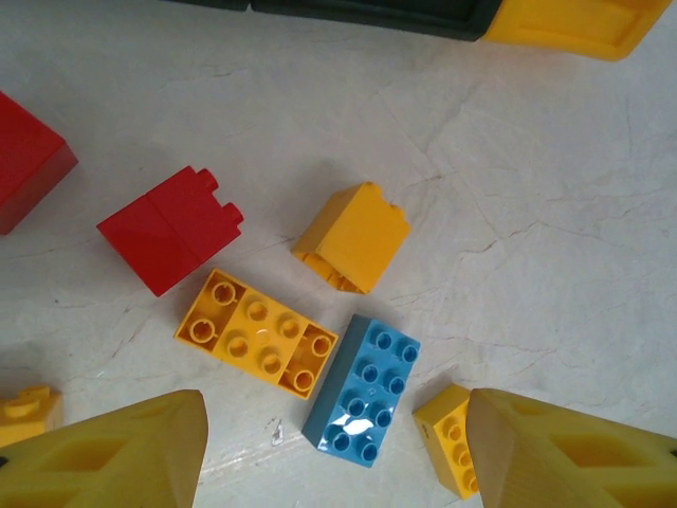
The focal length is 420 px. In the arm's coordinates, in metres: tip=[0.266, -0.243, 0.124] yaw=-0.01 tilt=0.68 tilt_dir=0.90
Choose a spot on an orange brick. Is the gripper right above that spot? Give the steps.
Orange brick: pixel (256, 333)
Spot straight below the gripper: (242, 355)
Error right in the picture ≈ 0.006 m
Error up in the picture ≈ 0.008 m
Picture right, in the arm's axes = (cos(yaw), sin(yaw)) = (cos(-0.01), sin(-0.01)) = (1.000, -0.010)
Picture up, in the arm's axes = (-sin(yaw), cos(yaw)) = (0.010, 1.000)
Move = error right × picture right + error up × picture up = 0.006 × (1.000, -0.010) + 0.008 × (0.010, 1.000) = (0.006, 0.008) m
Goal = tip + move = (0.266, -0.243) + (0.006, 0.008) = (0.272, -0.235) m
Length of the move = √(0.006² + 0.008²) = 0.010 m
Lined up (within 0.02 m)? 0.010 < 0.02, so yes
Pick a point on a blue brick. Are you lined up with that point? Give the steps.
Blue brick: pixel (363, 389)
Spot straight below the gripper: (242, 355)
Error right in the picture ≈ 0.057 m
Error up in the picture ≈ -0.020 m
Picture right, in the arm's axes = (cos(yaw), sin(yaw)) = (cos(-0.01), sin(-0.01)) = (1.000, -0.010)
Picture up, in the arm's axes = (-sin(yaw), cos(yaw)) = (0.010, 1.000)
Move = error right × picture right + error up × picture up = 0.057 × (1.000, -0.010) + (-0.020) × (0.010, 1.000) = (0.057, -0.021) m
Goal = tip + move = (0.266, -0.243) + (0.057, -0.021) = (0.323, -0.264) m
Length of the move = √(0.057² + (-0.021)²) = 0.061 m
Lined up (within 0.02 m)? 0.061 ≥ 0.02, so no
